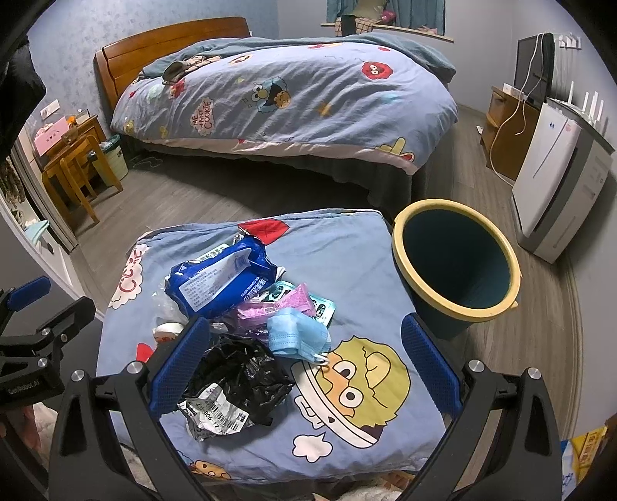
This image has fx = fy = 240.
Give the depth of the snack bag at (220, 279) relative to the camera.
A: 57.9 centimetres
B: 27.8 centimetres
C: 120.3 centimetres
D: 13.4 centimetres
B
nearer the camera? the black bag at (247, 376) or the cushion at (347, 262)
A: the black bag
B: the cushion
A
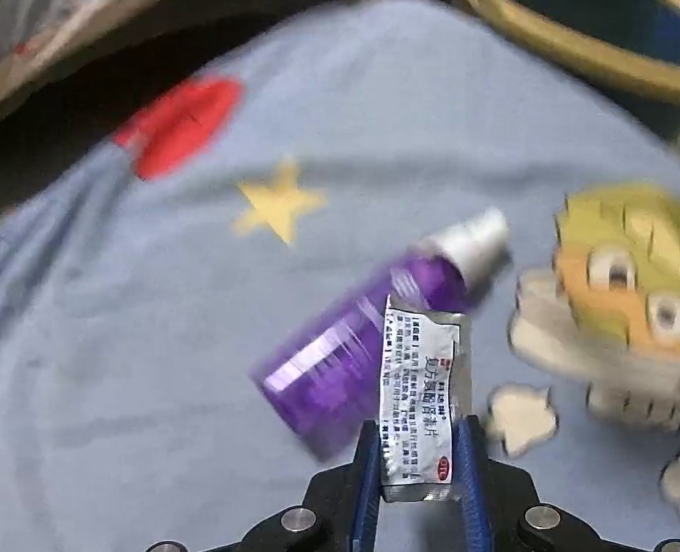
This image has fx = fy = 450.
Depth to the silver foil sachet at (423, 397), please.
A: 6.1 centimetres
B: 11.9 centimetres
B
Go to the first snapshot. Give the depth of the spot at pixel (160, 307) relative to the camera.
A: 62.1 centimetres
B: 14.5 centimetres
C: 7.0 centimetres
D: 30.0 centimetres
D
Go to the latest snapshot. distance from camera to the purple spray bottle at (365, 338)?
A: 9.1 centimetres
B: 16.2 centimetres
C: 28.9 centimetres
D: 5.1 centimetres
B
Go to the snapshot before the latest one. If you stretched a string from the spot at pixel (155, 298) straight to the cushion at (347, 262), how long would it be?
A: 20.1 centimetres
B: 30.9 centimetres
B
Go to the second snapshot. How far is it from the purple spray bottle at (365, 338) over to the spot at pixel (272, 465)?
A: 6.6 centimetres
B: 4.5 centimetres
A
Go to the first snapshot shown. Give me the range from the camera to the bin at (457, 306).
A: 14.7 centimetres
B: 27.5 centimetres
B
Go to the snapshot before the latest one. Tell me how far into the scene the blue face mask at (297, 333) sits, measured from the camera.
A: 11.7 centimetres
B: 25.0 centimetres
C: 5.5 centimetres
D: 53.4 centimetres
B
